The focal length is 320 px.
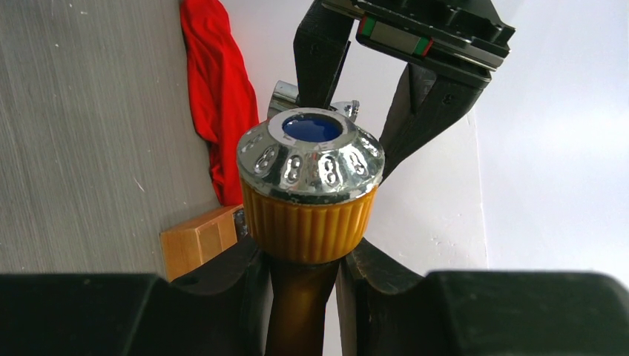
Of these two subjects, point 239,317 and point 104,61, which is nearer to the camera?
point 239,317

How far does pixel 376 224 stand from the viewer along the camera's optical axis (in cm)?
74.1

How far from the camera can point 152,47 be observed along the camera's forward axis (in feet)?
1.516

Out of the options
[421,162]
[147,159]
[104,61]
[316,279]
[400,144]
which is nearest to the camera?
[316,279]

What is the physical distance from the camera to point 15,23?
245mm

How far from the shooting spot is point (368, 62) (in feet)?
2.305

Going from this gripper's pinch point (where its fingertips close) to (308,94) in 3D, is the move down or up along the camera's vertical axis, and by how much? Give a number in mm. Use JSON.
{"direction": "up", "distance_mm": 60}

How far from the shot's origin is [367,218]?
88mm

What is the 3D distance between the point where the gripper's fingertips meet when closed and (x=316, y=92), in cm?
6.2

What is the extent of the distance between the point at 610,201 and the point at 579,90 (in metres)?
0.263

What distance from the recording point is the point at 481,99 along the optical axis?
0.713m

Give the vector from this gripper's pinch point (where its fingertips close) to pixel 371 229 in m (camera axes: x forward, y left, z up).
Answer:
(0.593, -0.145, -0.092)

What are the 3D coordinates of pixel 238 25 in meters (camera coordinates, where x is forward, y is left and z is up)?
(0.688, 0.155, 0.337)

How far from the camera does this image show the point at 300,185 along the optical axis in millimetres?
72

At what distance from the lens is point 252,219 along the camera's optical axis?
8.5 centimetres

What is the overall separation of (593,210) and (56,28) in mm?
1005

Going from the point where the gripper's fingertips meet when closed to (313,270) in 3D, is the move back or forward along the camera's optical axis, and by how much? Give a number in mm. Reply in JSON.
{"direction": "back", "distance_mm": 56}

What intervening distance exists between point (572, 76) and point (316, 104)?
2.695ft

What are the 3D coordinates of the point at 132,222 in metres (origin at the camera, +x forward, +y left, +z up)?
(0.355, 0.198, -0.045)

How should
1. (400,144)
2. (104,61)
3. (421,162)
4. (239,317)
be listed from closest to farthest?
(239,317), (400,144), (104,61), (421,162)

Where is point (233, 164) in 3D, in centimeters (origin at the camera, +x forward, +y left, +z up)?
(64.1, 15.4, 3.5)

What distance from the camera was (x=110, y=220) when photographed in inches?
12.52

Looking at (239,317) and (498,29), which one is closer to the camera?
(239,317)

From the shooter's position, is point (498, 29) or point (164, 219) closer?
point (498, 29)

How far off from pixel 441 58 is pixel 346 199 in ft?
0.305

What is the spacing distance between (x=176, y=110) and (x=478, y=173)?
643 mm

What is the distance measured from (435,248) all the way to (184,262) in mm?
569
